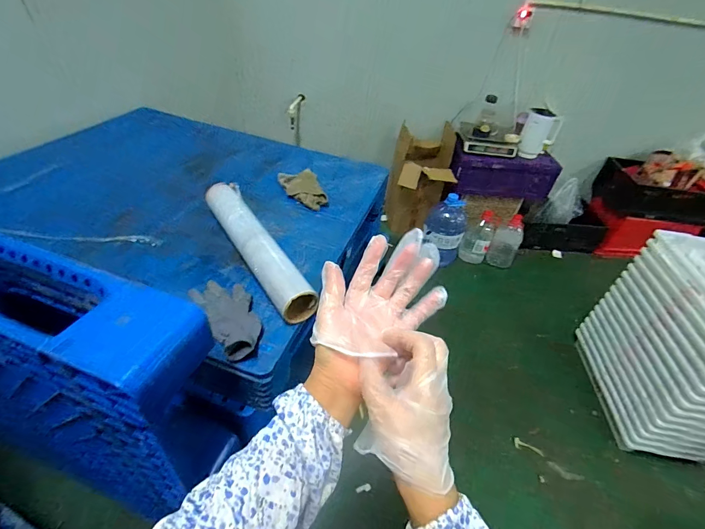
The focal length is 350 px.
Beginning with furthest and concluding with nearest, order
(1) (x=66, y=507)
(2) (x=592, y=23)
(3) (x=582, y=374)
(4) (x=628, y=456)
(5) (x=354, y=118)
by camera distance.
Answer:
(5) (x=354, y=118), (2) (x=592, y=23), (3) (x=582, y=374), (4) (x=628, y=456), (1) (x=66, y=507)

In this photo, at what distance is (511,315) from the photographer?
92.38 inches

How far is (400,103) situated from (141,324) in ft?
8.361

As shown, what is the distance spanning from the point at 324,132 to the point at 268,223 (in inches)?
71.32

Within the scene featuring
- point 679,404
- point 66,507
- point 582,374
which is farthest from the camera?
point 582,374

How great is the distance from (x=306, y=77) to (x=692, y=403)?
265.5 centimetres

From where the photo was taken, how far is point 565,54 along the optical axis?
7.088ft

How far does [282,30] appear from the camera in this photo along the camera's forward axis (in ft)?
7.220

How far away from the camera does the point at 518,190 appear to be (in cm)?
227.1

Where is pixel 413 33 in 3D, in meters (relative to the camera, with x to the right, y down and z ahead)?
(0.411, -1.544, 2.319)

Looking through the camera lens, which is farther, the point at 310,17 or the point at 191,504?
the point at 310,17

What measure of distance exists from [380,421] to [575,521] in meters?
1.563

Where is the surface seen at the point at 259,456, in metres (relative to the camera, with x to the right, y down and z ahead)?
(-0.082, 0.168, 0.304)

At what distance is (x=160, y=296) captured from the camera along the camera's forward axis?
536mm

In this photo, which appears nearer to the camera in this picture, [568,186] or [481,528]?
[481,528]

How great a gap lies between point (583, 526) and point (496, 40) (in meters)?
2.542

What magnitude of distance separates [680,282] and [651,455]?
81.9 cm

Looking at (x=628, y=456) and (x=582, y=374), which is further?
(x=582, y=374)

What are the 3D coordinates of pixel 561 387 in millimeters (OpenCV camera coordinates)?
(1085, 637, 1800)

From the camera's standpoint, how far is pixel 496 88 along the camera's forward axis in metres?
2.270

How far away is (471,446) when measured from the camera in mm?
1659

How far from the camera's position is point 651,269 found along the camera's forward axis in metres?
1.504

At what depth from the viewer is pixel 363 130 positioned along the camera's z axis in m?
2.718
